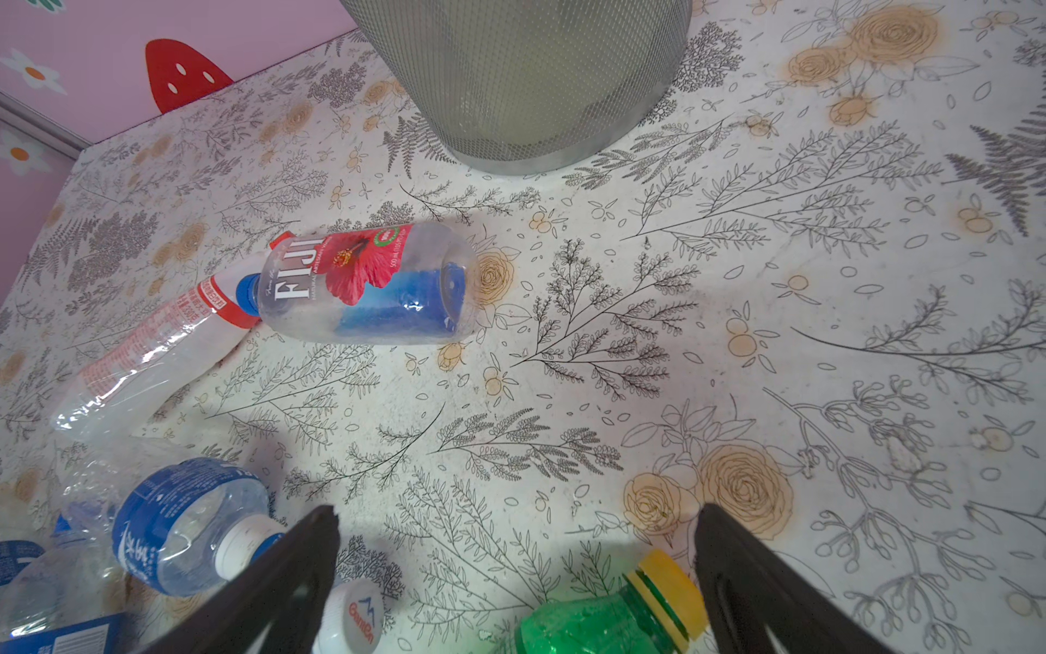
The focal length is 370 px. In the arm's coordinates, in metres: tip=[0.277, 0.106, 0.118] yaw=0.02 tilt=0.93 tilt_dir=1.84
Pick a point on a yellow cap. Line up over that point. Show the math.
Yellow cap: at (674, 592)
Going straight down, the gripper lands at: (586, 514)
Error right in the picture ≈ 0.038 m
Error up in the picture ≈ -0.025 m
Picture right, in the arm's axes = (cos(yaw), sin(yaw)) = (cos(0.02), sin(0.02)) = (1.000, 0.020)
Picture up, in the arm's axes = (-sin(yaw), cos(yaw)) = (-0.020, 1.000)
Move = error right · picture right + error up · picture up = 0.038 · (1.000, 0.020) + (-0.025) · (-0.020, 1.000) = (0.038, -0.024) m
Goal = tip + move = (0.277, 0.106) + (0.038, -0.024) = (0.315, 0.082) m
Length of the move = √(0.038² + (-0.024)²) = 0.045 m
Lined up already (within 0.02 m)? 0.045 ≥ 0.02, so no
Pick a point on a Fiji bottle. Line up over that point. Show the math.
Fiji bottle: at (369, 283)
Going straight down, the gripper lands at: (586, 514)
Error right in the picture ≈ -0.099 m
Error up in the picture ≈ 0.107 m
Picture right, in the arm's axes = (cos(yaw), sin(yaw)) = (cos(0.02), sin(0.02)) = (1.000, 0.020)
Picture up, in the arm's axes = (-sin(yaw), cos(yaw)) = (-0.020, 1.000)
Move = error right · picture right + error up · picture up = -0.099 · (1.000, 0.020) + 0.107 · (-0.020, 1.000) = (-0.101, 0.105) m
Goal = tip + move = (0.277, 0.106) + (-0.101, 0.105) = (0.176, 0.211) m
Length of the move = √((-0.101)² + 0.105²) = 0.146 m
Lined up already (within 0.02 m)? 0.146 ≥ 0.02, so no
